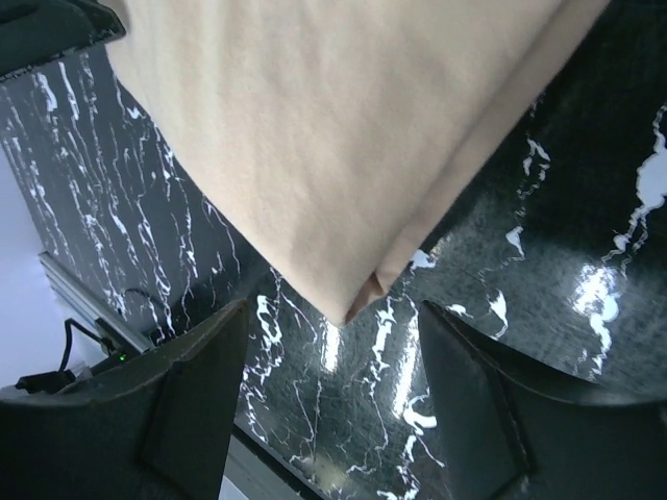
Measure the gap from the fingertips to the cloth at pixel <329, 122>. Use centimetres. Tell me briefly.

Measured at the fingertips, my distance to the cloth at pixel <329, 122> is 7.0 cm.

